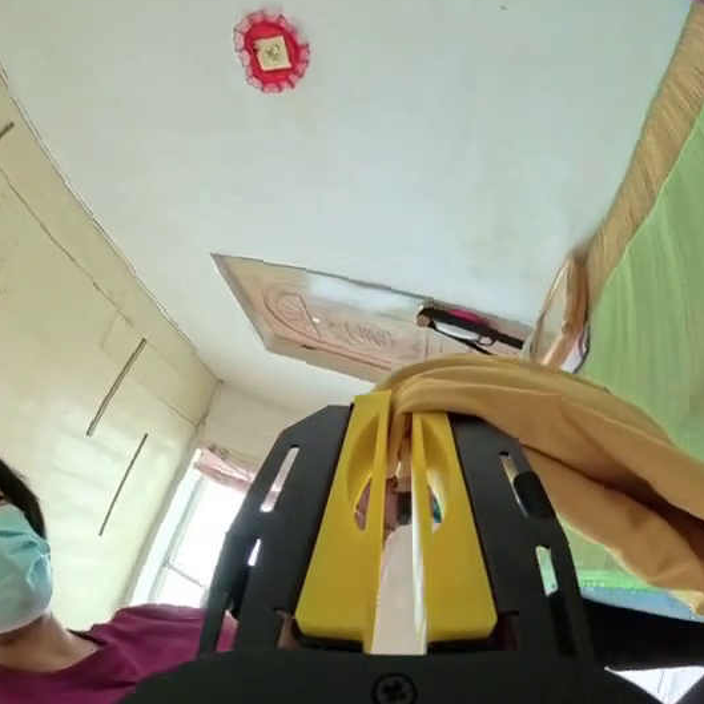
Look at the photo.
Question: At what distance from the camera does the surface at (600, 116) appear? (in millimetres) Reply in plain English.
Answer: The estimated depth of the surface at (600, 116) from the camera is 812 mm.

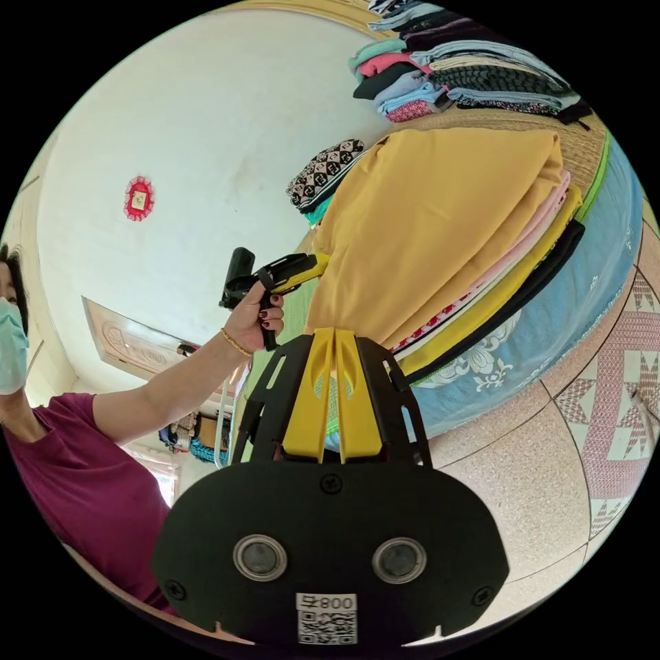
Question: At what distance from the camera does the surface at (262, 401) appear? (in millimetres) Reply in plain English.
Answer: The estimated depth of the surface at (262, 401) from the camera is 74 mm.

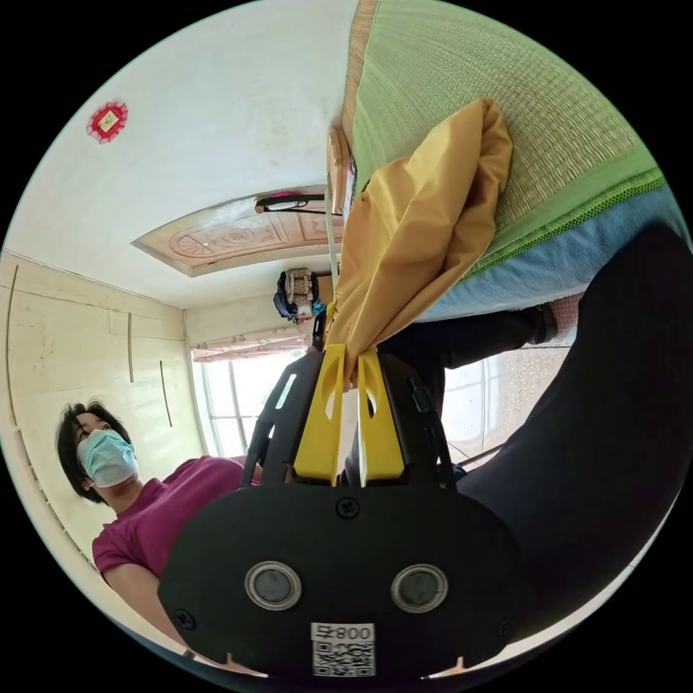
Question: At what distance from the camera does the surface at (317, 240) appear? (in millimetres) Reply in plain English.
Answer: The estimated depth of the surface at (317, 240) from the camera is 2045 mm.

